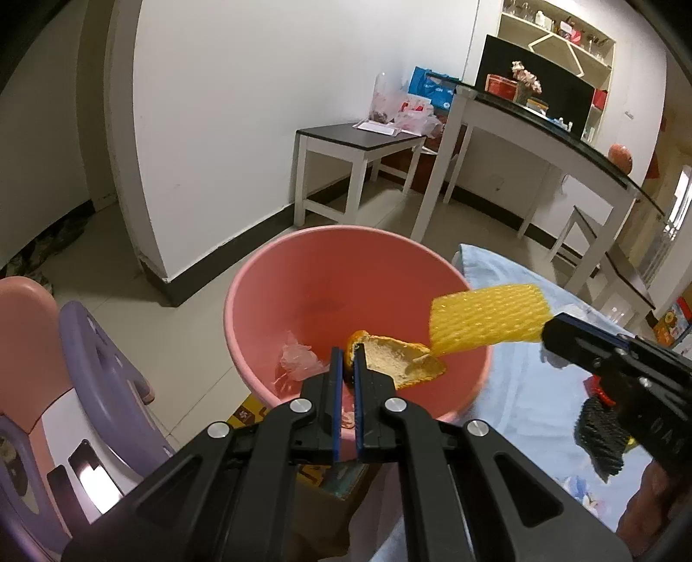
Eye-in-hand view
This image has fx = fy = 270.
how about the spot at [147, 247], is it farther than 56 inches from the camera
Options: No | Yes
No
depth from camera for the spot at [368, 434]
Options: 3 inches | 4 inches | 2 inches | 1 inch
3 inches
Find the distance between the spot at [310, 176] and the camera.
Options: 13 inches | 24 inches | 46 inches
46 inches
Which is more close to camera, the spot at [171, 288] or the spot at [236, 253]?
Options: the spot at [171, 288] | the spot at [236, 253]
the spot at [171, 288]
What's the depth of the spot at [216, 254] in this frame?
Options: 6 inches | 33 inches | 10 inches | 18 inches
33 inches
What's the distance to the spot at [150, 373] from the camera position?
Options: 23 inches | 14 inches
23 inches
